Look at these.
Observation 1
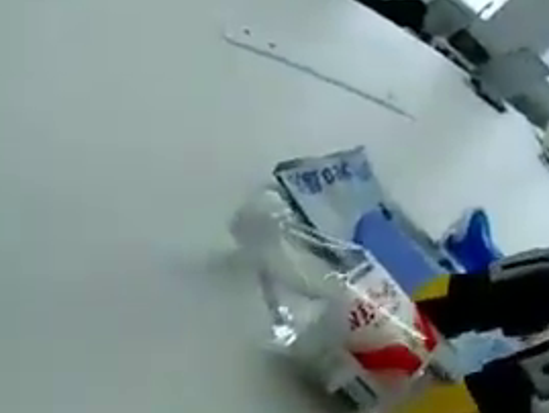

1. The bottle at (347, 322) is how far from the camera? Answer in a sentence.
It's roughly 18.0 cm from the lens.
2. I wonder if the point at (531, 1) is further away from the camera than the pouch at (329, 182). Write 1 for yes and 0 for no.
1
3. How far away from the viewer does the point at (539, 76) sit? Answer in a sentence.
The depth is 179.3 cm.
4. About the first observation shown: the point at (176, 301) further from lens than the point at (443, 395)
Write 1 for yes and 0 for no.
1
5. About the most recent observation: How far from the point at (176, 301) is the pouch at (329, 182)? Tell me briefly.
Close to 15.1 cm.
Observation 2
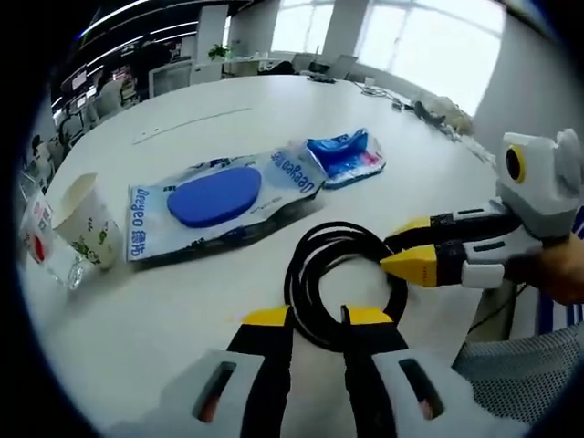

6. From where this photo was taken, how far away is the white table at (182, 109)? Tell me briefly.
Looks like 37.2 cm.
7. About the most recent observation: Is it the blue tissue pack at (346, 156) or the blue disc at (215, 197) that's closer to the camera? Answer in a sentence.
The blue disc is in front.
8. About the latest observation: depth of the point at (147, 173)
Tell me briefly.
Roughly 20.1 cm.
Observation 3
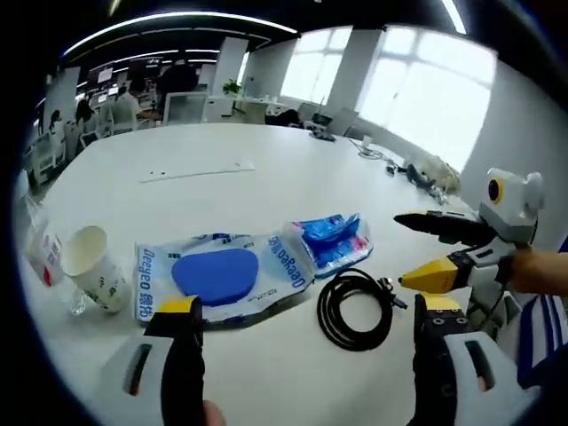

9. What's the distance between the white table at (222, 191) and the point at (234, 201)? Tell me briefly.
About 4.2 cm, straight-line.
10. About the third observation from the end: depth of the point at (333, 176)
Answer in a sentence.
Its depth is about 31.3 cm.
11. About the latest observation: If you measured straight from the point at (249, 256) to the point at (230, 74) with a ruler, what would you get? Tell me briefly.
approx 579.5 cm
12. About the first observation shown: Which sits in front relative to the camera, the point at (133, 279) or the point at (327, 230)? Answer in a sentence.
The point at (133, 279) is closest.
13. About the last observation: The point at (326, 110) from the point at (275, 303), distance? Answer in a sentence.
I get 327.8 cm.
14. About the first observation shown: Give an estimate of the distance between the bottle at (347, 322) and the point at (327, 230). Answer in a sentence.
It comes to 10.5 cm.
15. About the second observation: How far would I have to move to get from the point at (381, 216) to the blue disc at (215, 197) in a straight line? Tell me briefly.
Around 18.5 cm, point to point.
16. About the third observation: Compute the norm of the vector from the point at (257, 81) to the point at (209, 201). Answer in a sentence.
I'd say 588.8 cm.
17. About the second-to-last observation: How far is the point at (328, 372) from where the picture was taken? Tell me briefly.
Looks like 10.8 cm.
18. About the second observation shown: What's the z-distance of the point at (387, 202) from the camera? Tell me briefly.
About 23.9 cm from the camera.
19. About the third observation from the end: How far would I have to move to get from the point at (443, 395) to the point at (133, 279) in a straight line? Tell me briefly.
Close to 14.9 cm.
